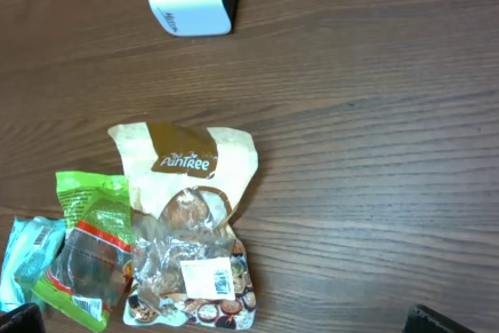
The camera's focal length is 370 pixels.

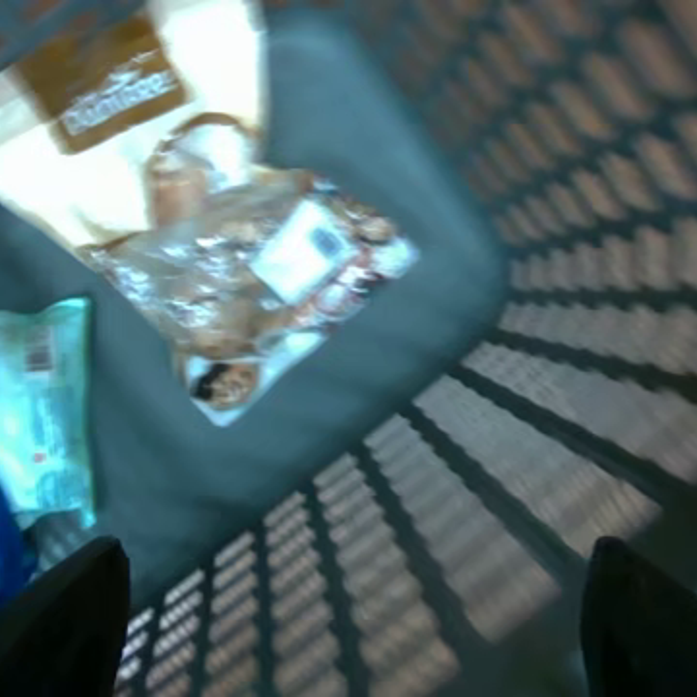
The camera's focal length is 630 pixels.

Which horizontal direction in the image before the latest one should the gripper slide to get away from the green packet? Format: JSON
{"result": "right"}
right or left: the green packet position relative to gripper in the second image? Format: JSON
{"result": "left"}
